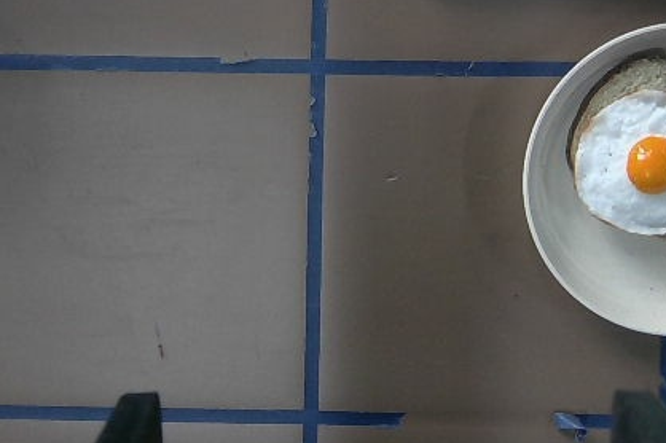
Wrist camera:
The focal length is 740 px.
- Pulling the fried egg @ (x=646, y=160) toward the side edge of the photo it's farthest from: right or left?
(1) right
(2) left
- 2
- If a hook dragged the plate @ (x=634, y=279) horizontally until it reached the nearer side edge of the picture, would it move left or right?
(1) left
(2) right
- 2
